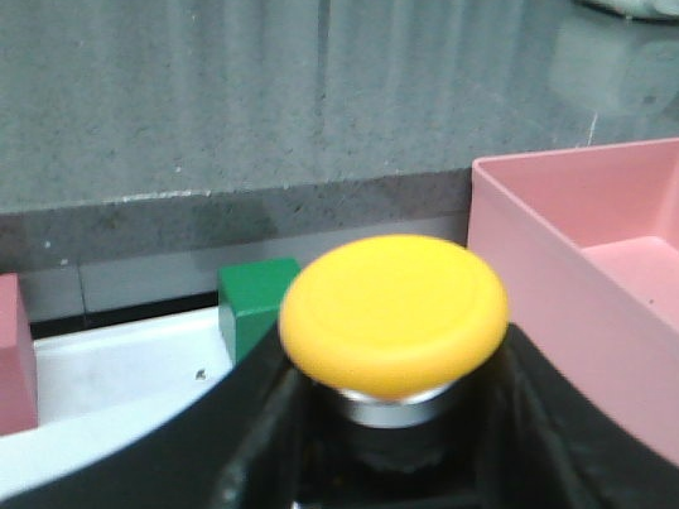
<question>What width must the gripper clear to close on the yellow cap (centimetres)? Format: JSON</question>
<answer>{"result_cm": 3.9}</answer>
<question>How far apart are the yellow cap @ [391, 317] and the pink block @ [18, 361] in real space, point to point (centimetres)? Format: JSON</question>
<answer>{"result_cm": 27.3}</answer>
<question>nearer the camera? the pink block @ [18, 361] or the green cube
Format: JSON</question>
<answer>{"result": "pink block"}</answer>
